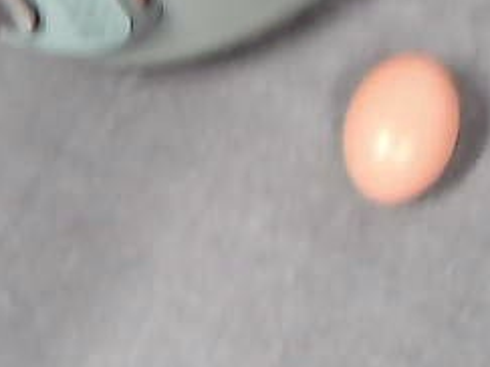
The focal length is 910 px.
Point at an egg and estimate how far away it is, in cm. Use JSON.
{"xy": [402, 115], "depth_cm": 34.2}
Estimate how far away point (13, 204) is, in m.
0.434
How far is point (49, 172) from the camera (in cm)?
43.3
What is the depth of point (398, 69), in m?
0.353
